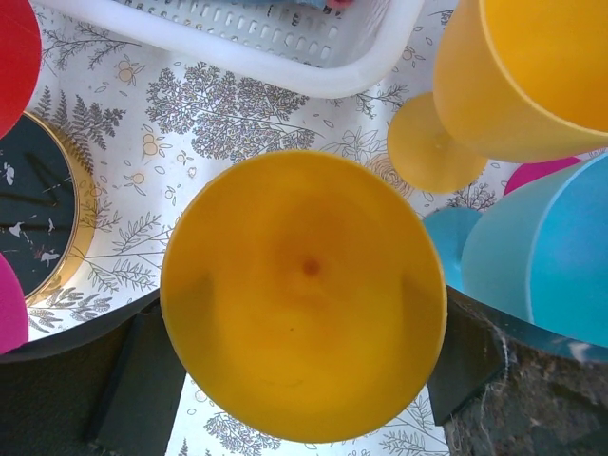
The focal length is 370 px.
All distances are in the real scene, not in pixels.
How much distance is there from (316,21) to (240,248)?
214 millimetres

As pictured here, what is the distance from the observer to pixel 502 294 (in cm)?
12.0

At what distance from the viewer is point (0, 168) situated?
0.261 meters

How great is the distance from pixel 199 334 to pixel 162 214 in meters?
0.187

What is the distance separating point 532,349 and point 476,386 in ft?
0.085

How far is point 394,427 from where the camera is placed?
267 millimetres

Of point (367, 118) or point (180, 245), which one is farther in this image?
point (367, 118)

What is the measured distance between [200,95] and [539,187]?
0.784 ft

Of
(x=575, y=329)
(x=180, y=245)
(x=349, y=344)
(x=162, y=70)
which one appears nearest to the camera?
(x=180, y=245)

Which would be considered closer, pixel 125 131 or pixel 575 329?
pixel 575 329

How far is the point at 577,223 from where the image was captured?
172mm

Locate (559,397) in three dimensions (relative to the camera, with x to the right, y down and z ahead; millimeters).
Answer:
(42, 28, 62)

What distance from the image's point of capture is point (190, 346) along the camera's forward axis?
106mm

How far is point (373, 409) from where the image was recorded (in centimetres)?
10.4

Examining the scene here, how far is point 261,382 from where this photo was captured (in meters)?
0.117

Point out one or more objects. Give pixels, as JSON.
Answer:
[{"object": "glass bowl", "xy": [304, 294]}]

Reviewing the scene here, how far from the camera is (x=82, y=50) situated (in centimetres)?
28.2

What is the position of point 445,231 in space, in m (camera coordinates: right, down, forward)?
(0.099, -0.001, 0.267)
